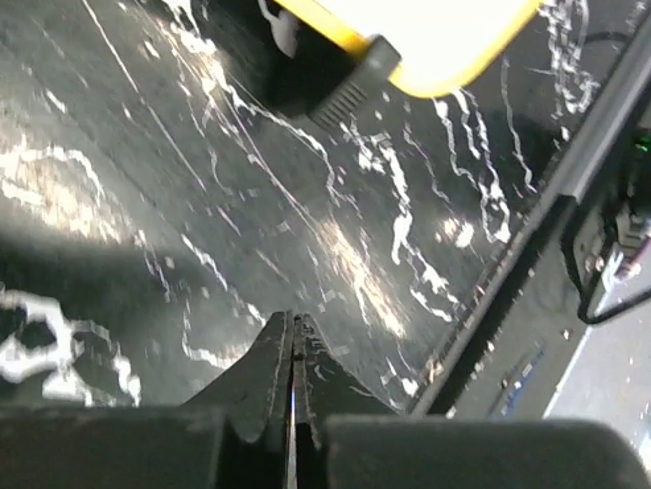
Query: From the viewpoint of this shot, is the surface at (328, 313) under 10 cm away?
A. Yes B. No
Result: B.
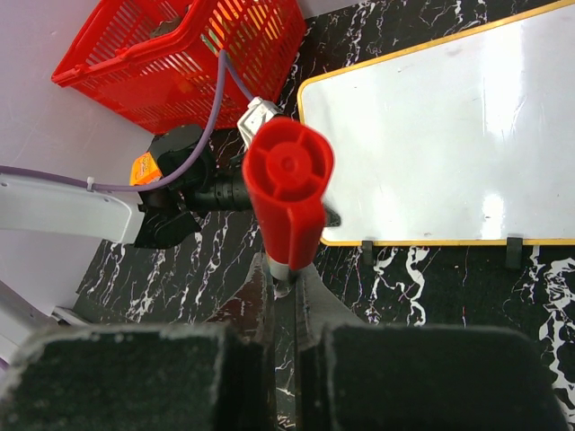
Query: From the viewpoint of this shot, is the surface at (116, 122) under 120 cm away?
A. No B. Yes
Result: B.
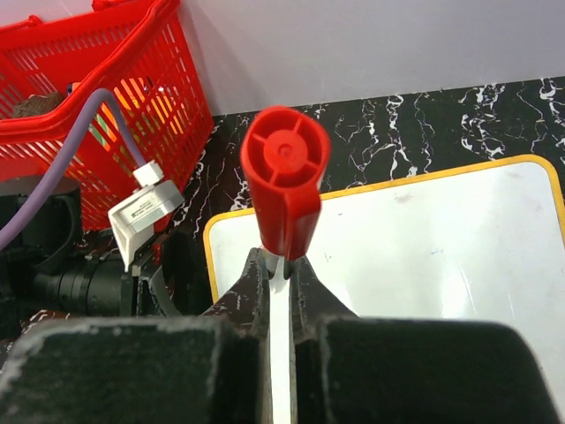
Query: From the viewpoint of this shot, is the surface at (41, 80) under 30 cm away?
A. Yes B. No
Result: B.
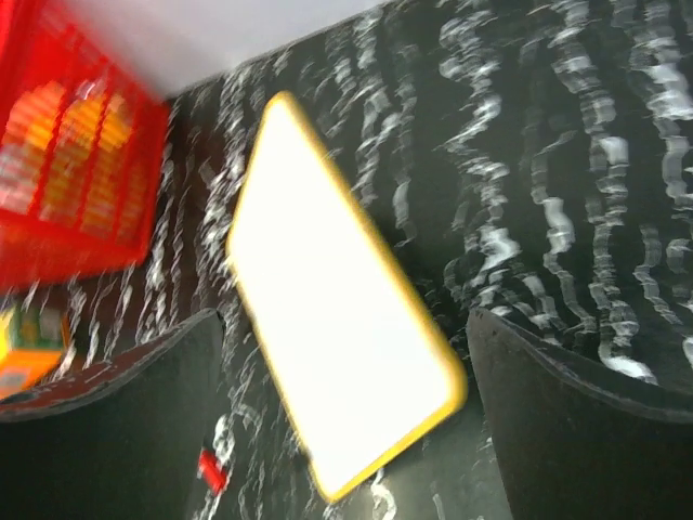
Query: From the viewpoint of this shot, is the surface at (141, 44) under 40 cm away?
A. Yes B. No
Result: B.
